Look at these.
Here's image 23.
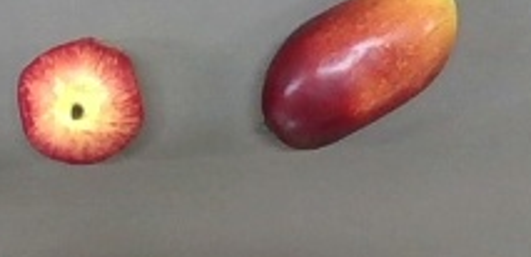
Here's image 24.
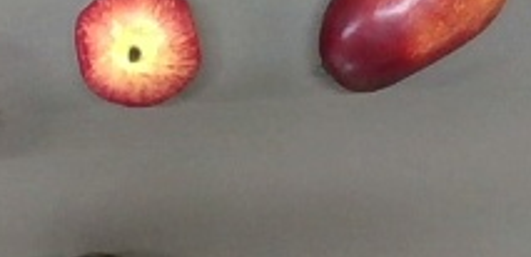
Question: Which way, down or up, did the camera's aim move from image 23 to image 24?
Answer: down

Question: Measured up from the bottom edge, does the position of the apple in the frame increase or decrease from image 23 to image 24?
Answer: increase

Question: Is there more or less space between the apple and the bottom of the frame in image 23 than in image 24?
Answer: less

